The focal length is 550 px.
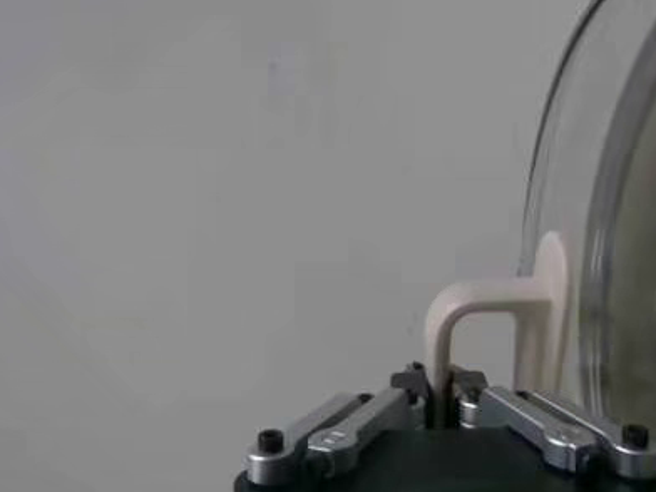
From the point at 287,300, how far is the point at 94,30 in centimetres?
29.3

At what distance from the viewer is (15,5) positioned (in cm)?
52.5

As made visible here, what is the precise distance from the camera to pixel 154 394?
0.569 meters

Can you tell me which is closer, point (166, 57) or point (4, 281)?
point (166, 57)

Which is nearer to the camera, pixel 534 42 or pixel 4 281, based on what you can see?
pixel 534 42

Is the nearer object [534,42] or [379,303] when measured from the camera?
[534,42]

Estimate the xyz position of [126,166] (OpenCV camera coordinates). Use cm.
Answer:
(-18.2, -7.2, 53.4)

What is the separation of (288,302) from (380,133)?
0.179 metres

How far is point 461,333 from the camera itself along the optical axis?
51.1cm

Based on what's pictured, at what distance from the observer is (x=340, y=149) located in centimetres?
49.9

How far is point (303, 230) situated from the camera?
51.7 cm

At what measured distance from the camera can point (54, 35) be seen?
524 mm

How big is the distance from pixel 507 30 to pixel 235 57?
239 millimetres

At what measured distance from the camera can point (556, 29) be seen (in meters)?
0.451

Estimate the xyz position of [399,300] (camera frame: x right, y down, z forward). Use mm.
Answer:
(67, 51, 514)

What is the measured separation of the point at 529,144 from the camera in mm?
472

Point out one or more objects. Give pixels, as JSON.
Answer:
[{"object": "glass lid", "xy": [601, 153]}]

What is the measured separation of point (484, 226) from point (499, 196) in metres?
0.030
